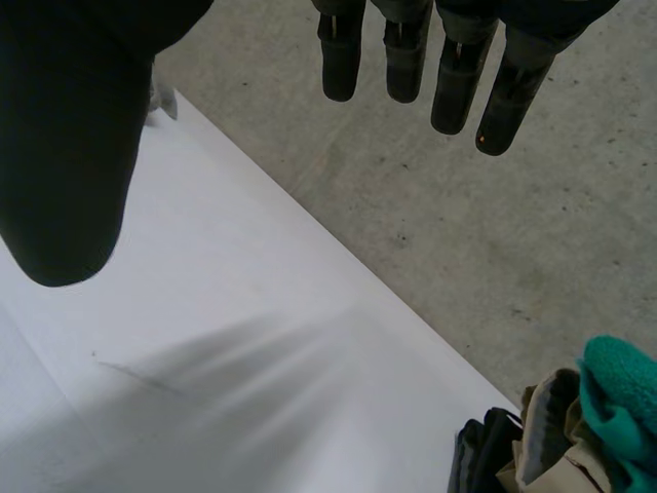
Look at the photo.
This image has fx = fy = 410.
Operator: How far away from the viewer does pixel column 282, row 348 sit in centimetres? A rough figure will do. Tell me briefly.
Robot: Roughly 31cm.
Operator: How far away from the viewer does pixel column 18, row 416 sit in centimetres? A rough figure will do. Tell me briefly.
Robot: Roughly 15cm.
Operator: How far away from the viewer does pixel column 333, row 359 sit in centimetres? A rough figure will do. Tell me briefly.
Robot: Roughly 34cm.
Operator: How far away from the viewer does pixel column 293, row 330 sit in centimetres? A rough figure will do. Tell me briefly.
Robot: Roughly 34cm.
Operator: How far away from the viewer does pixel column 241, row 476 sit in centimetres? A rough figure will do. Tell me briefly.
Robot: Roughly 20cm.
